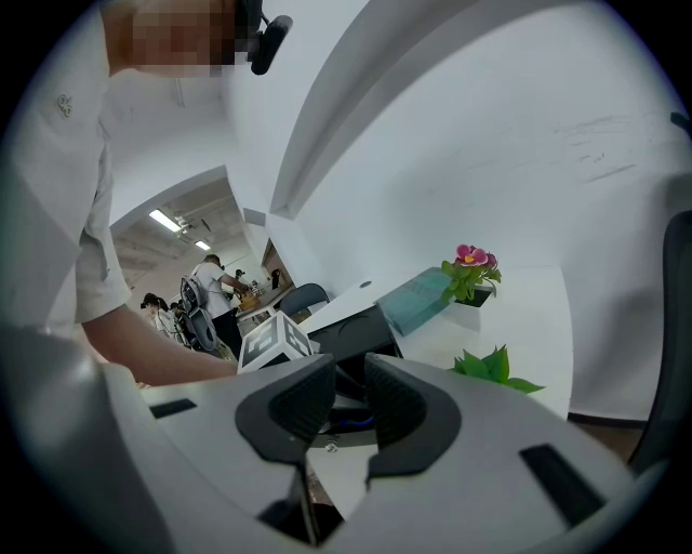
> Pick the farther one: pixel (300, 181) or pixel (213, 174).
pixel (213, 174)
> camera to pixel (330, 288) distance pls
1.43 metres
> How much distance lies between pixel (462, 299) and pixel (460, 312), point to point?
0.05 metres
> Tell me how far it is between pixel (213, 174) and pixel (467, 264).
1.87 metres
